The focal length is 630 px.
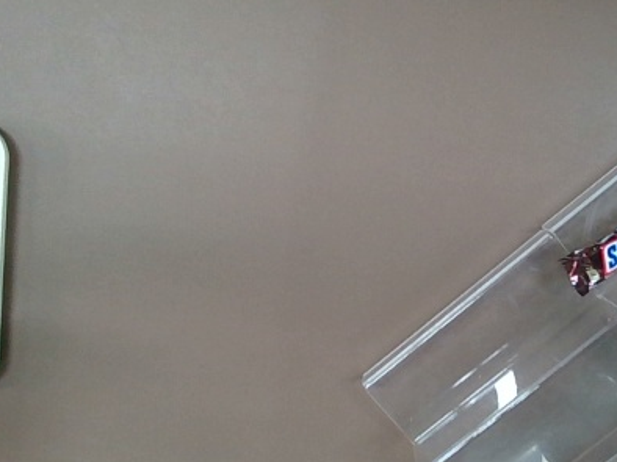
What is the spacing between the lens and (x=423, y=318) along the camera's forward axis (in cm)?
59.5

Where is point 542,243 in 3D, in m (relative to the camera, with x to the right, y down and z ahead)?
(0.221, 0.011, 0.566)

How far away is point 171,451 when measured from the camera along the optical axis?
643 millimetres

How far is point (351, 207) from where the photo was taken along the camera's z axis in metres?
0.597

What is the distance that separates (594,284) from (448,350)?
0.155 meters

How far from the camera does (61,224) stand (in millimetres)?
639

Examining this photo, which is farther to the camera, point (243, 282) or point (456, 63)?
point (243, 282)

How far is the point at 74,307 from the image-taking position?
0.643 m

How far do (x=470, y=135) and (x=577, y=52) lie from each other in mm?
123

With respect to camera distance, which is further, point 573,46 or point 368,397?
point 368,397

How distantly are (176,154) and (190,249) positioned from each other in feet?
0.301

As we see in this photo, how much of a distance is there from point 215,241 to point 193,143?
96 millimetres

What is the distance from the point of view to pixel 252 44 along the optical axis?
0.596 meters

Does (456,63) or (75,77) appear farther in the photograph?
(75,77)

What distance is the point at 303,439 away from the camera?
24.46 inches

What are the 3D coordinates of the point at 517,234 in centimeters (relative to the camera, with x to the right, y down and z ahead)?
(20.0, 0.3, 57.7)

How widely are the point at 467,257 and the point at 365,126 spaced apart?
0.520ft

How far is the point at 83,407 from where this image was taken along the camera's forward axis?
651 mm

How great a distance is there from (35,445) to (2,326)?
124 mm

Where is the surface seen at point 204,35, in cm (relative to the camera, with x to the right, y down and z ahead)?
(-9.4, -18.0, 60.2)

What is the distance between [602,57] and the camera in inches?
21.78
